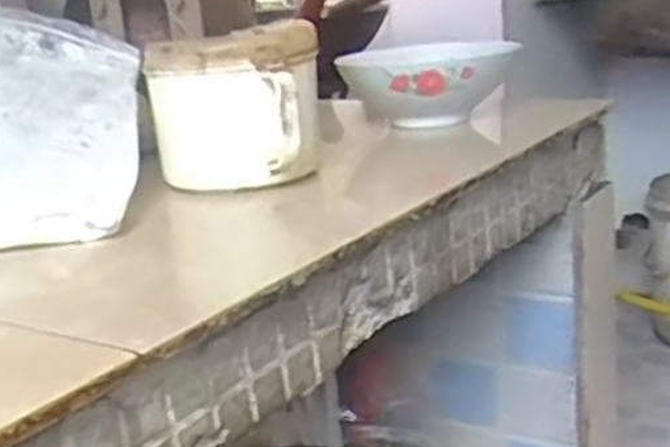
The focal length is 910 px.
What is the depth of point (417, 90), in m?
0.746
